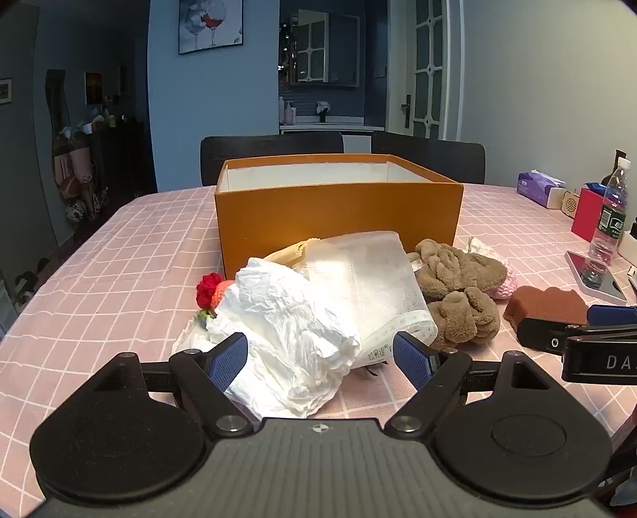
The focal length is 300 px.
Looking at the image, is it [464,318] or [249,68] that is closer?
[464,318]

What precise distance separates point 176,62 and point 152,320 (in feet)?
6.424

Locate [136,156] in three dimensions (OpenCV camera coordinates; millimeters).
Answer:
(-2093, -1263, 2760)

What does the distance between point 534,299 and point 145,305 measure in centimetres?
43.8

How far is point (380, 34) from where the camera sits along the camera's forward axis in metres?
1.721

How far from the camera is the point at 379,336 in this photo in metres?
0.187

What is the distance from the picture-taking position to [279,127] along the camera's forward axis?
1.921 m

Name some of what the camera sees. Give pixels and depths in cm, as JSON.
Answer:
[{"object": "open orange cardboard box", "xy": [339, 215], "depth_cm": 30.5}]

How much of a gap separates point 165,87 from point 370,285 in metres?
2.034

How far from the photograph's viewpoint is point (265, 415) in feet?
0.557

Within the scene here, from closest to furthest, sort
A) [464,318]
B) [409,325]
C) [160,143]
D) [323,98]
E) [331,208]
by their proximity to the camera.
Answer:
[409,325], [464,318], [331,208], [160,143], [323,98]

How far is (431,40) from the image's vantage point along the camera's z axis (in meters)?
1.328

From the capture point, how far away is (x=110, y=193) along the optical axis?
91.89 inches

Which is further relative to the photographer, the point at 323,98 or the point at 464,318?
the point at 323,98

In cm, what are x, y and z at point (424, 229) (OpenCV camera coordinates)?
(12.6, -4.5, 34.2)

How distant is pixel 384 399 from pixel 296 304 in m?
0.100

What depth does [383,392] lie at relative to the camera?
0.703ft

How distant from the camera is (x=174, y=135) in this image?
66.43 inches
